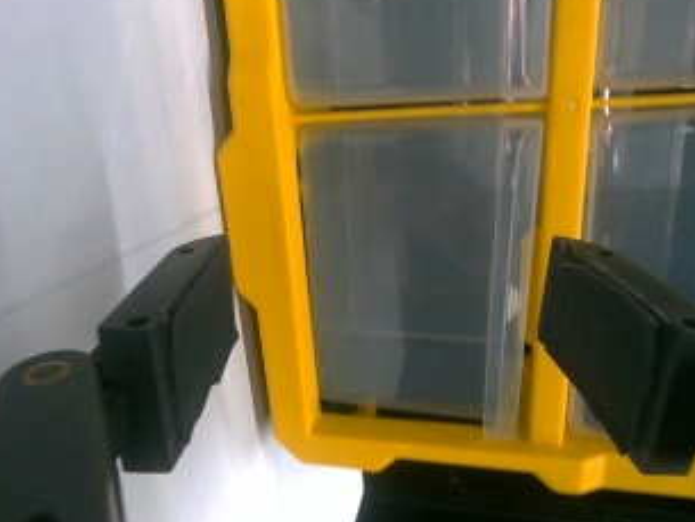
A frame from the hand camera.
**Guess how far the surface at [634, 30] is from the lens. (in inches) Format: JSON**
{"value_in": 5.5}

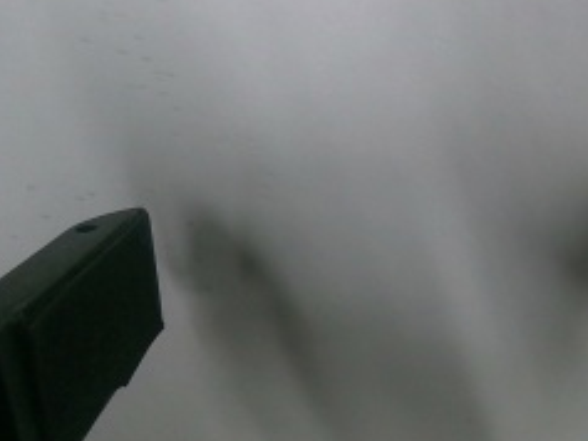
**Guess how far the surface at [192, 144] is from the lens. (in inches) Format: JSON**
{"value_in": 4.1}

